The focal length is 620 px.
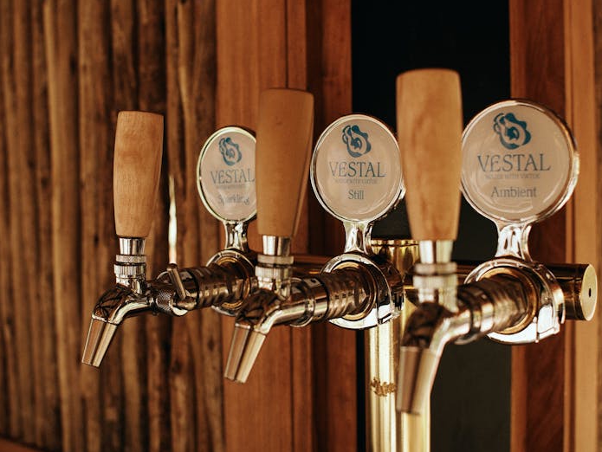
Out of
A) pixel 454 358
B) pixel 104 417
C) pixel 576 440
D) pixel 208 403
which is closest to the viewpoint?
pixel 576 440

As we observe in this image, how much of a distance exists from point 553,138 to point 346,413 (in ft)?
1.59

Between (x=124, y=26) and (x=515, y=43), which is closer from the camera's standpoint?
(x=515, y=43)

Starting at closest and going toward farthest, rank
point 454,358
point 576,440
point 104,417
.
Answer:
point 576,440, point 454,358, point 104,417

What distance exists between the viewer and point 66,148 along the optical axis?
155cm

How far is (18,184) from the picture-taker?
1716 mm

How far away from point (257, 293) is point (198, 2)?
0.90 m

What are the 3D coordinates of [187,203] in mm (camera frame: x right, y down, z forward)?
(-230, -47, 1264)

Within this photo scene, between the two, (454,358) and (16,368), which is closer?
(454,358)

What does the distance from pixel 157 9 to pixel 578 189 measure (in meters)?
1.00

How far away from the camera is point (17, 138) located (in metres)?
1.71

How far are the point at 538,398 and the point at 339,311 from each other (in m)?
0.28

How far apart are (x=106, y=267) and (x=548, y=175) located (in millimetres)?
1151

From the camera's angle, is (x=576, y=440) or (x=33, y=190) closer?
(x=576, y=440)

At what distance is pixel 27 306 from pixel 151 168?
50.0 inches

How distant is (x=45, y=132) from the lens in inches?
64.0

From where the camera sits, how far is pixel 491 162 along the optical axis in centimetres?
58

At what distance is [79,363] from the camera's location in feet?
5.08

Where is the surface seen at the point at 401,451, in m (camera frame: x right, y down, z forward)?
(0.10, 0.23, 0.64)

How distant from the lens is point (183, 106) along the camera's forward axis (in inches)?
50.0

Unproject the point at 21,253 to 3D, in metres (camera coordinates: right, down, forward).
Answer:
(-0.77, 0.08, 1.72)

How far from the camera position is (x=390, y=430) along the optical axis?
662mm

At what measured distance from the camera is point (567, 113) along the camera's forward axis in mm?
651
